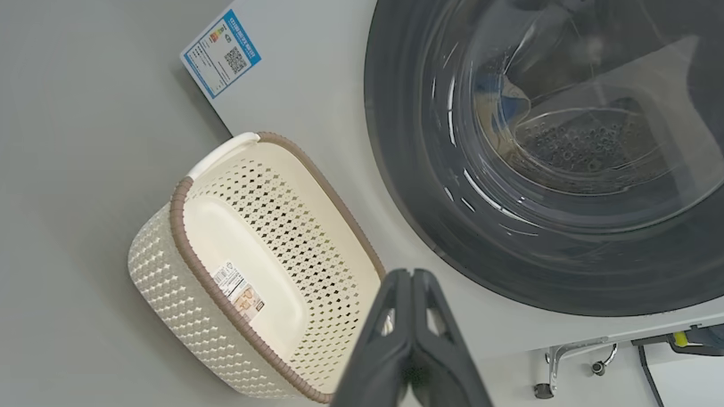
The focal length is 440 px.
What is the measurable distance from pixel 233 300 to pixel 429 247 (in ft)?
0.83

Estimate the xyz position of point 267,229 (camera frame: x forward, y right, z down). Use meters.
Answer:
(0.603, -0.126, 0.036)

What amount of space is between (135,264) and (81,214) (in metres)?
0.09

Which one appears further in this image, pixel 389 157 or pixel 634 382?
pixel 634 382

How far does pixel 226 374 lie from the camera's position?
43.7cm

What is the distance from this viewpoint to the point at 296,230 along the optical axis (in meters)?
0.60

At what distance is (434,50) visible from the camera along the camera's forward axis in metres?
0.45

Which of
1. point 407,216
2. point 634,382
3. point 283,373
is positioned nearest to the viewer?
point 283,373

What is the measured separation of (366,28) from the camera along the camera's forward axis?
1.557 ft

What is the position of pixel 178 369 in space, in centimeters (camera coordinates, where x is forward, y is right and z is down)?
(48.0, -19.5, 17.8)

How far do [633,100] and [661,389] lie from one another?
332.6 cm

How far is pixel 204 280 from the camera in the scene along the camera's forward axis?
375 millimetres

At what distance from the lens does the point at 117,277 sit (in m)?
0.47

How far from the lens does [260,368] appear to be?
40.8 cm

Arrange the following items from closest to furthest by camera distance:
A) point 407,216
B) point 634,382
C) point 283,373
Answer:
point 283,373 → point 407,216 → point 634,382

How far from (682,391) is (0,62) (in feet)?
12.28

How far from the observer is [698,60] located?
37.9cm

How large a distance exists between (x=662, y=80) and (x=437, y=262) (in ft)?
1.07

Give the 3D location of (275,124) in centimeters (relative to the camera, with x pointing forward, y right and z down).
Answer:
(58.0, -11.1, -10.1)

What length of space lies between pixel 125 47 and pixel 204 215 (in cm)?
23.9

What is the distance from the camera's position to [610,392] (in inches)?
76.92

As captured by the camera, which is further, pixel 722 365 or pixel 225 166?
pixel 722 365

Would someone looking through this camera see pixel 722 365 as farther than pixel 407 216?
Yes
